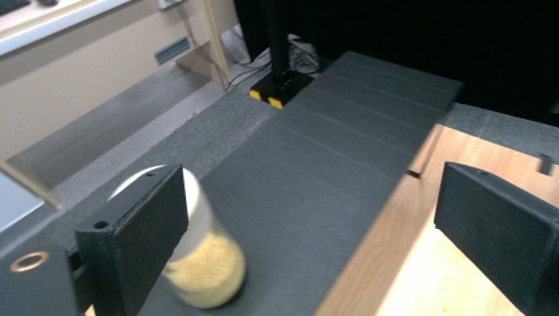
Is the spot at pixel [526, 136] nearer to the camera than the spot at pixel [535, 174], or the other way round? the spot at pixel [535, 174]
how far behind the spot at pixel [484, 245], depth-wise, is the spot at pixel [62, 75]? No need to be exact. approx. 1.2 m
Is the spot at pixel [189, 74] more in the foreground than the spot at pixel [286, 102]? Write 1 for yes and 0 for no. 0
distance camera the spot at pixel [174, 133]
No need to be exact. approx. 1.7 m
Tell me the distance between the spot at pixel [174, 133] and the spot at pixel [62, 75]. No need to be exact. approx. 0.6 m
